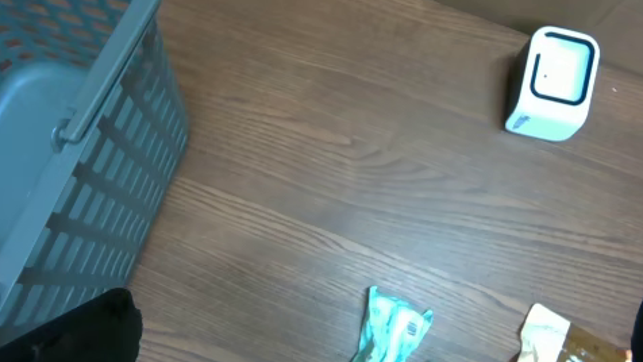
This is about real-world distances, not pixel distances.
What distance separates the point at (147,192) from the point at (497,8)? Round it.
Approx. 52 cm
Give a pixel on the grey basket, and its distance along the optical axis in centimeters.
(35,120), 56 cm
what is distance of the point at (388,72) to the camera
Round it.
Approx. 59 cm
